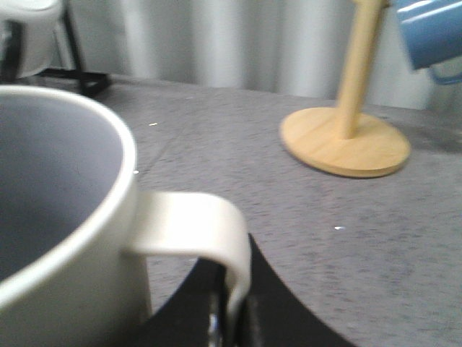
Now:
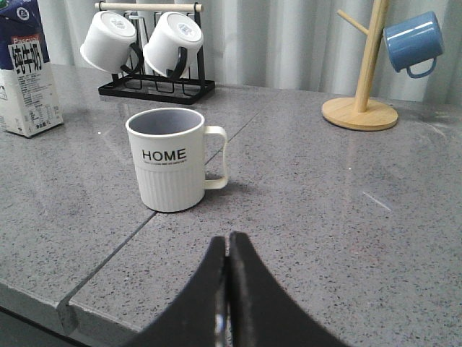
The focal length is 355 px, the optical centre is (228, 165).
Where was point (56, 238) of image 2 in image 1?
out of view
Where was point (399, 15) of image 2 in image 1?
out of view
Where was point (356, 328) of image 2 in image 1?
out of view
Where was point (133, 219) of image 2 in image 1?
out of view
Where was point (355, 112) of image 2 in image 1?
[338, 139]
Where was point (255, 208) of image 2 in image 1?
out of view
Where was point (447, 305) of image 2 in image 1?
out of view
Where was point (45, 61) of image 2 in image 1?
out of view
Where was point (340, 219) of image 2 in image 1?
out of view
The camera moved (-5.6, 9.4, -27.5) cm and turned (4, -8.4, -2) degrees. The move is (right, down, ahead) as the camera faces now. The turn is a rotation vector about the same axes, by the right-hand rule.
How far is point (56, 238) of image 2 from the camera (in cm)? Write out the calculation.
In image 1: out of view, so can't triangulate
Depth ≈ 36.3 cm
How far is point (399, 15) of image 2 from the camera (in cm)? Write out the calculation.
In image 1: out of view, so can't triangulate
Depth ≈ 66.0 cm
